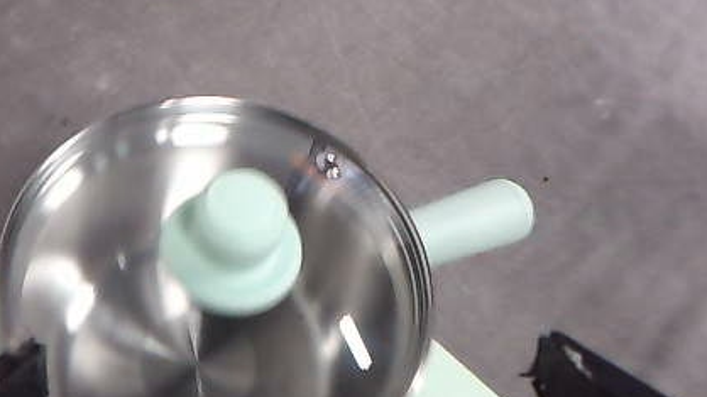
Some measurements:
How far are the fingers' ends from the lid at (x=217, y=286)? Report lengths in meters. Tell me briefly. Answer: The lid at (x=217, y=286) sits 0.134 metres from the gripper's fingertips.
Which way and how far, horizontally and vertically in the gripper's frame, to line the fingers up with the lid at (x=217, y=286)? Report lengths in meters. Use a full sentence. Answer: Move the gripper 0.026 metres to the left and 0.052 metres down.
